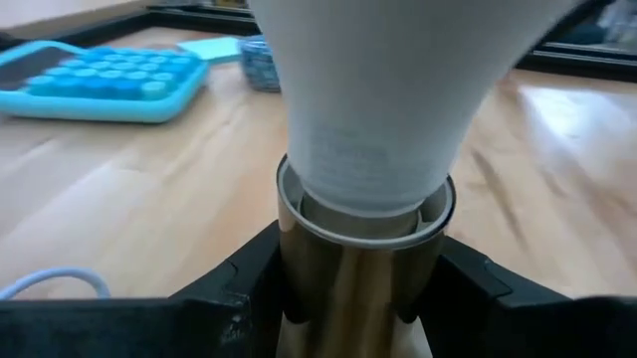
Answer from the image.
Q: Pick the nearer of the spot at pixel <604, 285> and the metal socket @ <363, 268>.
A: The metal socket @ <363, 268> is closest.
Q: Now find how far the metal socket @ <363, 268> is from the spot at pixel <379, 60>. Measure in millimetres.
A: roughly 40 mm
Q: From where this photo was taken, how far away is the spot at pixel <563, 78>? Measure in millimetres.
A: Roughly 381 mm from the viewpoint.
